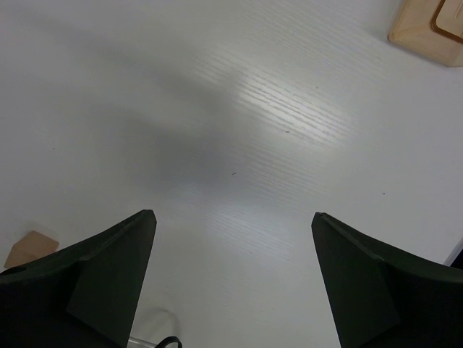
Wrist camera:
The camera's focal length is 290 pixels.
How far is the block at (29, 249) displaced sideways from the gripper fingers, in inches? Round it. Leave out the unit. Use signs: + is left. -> +8
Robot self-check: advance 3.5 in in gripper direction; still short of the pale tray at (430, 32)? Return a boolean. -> True
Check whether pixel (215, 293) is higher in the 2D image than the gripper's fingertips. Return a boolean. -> False
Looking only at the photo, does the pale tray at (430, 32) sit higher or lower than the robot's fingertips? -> Higher
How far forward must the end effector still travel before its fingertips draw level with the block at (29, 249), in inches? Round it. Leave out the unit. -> 2
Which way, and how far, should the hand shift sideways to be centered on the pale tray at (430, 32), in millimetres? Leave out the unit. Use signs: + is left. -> -143
